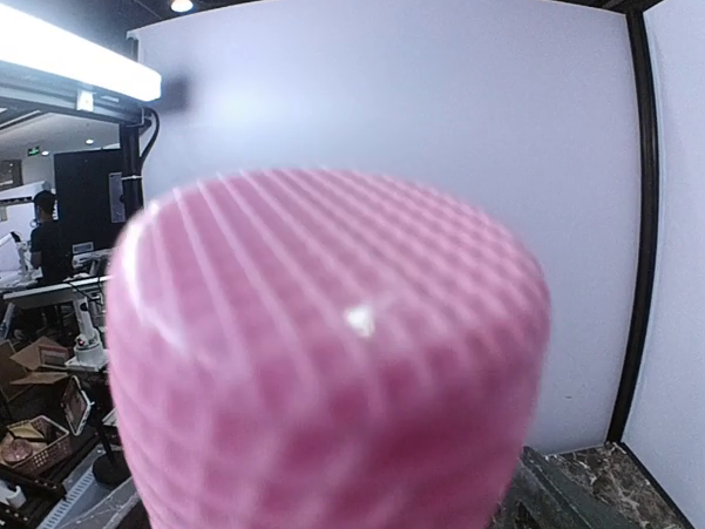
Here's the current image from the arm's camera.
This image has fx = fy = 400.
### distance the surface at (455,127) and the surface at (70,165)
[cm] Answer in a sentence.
The actual distance between the surface at (455,127) and the surface at (70,165) is close to 78.4 cm.

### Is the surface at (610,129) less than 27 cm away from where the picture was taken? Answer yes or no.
no

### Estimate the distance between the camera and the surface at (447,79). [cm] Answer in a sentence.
The camera is separated from the surface at (447,79) by 64.6 cm.

